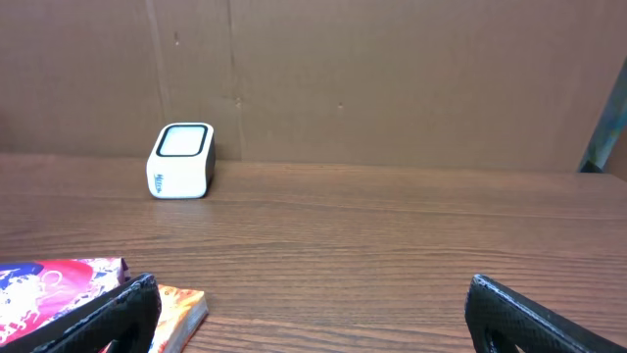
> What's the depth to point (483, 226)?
About 45.2 cm.
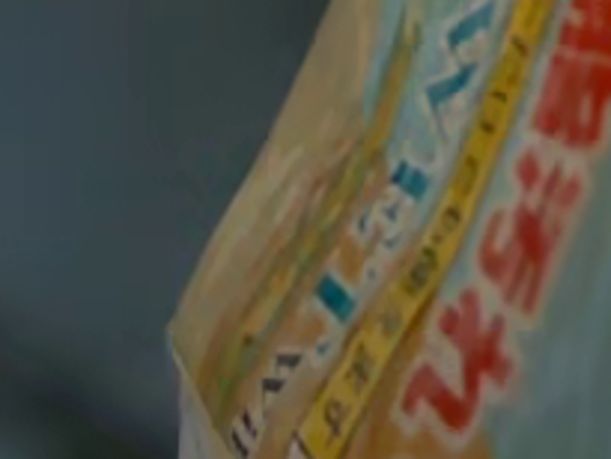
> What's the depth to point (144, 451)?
About 23.1 cm.
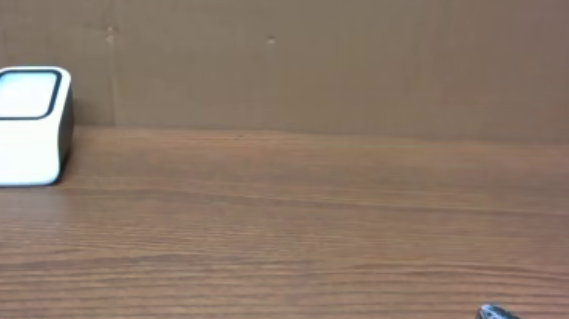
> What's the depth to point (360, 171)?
About 56.4 cm.
